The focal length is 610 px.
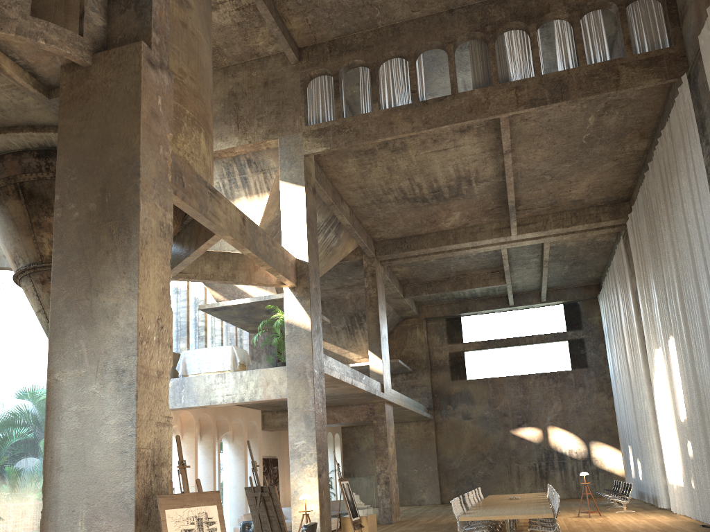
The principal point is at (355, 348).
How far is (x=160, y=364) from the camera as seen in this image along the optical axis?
642 centimetres

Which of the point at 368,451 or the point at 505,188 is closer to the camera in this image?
the point at 505,188

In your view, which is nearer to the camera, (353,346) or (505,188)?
(505,188)

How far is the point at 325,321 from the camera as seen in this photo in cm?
1841

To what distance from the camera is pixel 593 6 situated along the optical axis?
12.7 m

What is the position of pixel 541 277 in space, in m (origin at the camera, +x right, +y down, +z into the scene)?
(7.81, -2.98, 25.57)

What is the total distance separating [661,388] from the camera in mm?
16313

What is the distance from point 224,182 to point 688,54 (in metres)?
10.4

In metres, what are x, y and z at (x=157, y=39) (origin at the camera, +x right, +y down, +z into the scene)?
(-2.30, -3.59, 7.08)

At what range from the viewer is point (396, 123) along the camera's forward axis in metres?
13.4

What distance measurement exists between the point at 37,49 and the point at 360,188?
35.5 ft

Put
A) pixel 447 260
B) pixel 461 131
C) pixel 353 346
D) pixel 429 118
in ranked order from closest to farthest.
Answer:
pixel 429 118 < pixel 461 131 < pixel 447 260 < pixel 353 346

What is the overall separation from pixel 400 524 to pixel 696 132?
12.9m

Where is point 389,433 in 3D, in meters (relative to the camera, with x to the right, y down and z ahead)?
(1.12, 2.78, 19.90)

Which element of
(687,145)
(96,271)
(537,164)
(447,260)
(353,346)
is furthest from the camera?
(353,346)

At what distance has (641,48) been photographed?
1250cm

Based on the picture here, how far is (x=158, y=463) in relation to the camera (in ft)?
20.3

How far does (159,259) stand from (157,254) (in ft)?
0.21

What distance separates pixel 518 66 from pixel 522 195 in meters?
5.26

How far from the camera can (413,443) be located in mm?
28476

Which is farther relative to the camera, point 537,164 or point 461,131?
point 537,164

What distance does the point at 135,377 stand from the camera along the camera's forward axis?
6021mm

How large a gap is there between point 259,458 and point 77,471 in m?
14.0
